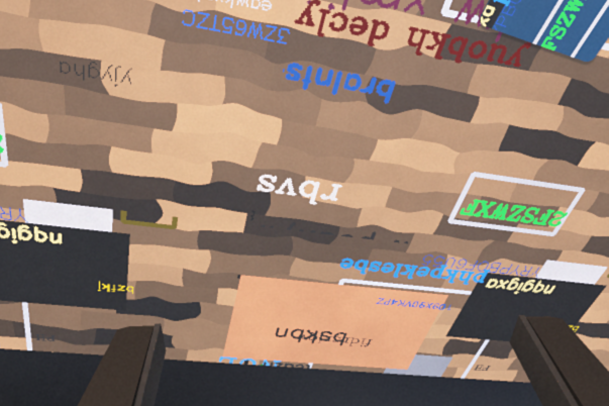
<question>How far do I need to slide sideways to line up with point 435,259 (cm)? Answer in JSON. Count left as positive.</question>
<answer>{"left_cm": -7.0}</answer>
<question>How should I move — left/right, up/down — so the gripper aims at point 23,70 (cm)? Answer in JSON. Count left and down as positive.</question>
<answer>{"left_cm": 10.6, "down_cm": -2.3}</answer>
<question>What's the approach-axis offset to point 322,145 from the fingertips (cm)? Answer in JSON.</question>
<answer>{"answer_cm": 11.4}</answer>
